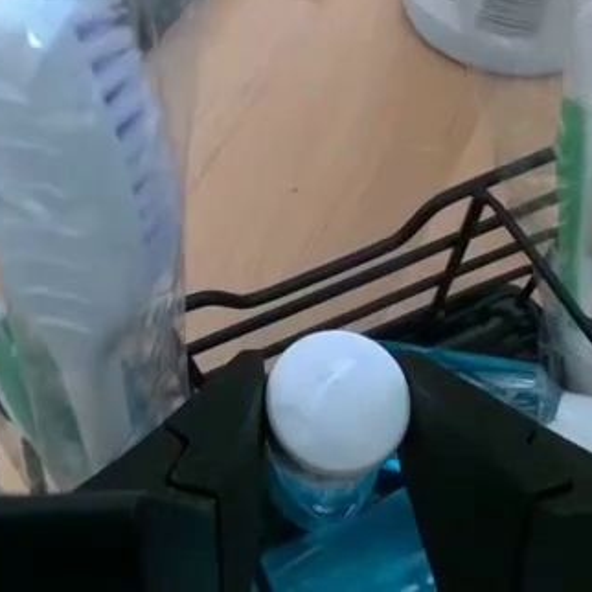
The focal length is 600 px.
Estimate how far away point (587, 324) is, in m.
0.130
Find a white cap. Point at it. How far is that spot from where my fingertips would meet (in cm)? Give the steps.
Where the fingertips would meet: pixel (328, 371), depth ≈ 11.0 cm
White cap: pixel (339, 405), depth ≈ 8.7 cm
Ahead = object depth − fingertip depth = 8.7 − 11.0 = -2.3 cm
Right of the fingertips ≈ -0.1 cm
Down from the fingertips ≈ 0.1 cm
Distance = √(ahead² + right² + down²) = √((-2.3)² + (-0.1)² + 0.1²) = 2.3 cm
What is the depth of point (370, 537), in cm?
13.7
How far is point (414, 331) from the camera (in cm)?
19.5
